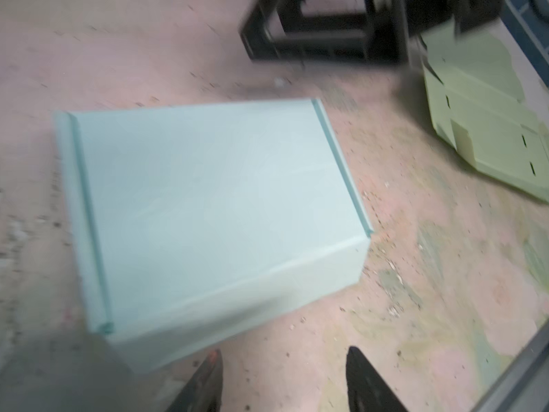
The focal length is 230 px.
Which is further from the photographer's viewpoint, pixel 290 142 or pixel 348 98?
pixel 348 98

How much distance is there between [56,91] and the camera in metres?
0.17

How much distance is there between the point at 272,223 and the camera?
0.13m

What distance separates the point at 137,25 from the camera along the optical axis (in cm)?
20.7

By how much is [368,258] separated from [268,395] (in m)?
0.12

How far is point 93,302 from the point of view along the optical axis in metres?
0.10

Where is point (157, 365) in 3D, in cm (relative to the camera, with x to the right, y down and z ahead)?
(-6.4, 8.2, 12.3)

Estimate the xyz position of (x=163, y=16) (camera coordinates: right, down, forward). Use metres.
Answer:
(-0.096, -0.153, 0.218)

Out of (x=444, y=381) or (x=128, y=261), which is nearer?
(x=128, y=261)

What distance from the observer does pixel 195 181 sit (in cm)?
12.7

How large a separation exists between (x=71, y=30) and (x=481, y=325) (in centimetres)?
40.8

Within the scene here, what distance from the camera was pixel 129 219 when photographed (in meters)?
0.11

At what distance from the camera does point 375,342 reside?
16.5cm

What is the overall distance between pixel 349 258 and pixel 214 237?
0.283 ft

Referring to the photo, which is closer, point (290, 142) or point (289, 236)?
point (289, 236)

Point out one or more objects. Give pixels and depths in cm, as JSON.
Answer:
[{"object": "flat green blank", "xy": [490, 142], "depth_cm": 30.2}]

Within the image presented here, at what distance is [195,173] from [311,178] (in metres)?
0.07

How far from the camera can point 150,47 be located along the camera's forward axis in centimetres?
20.2
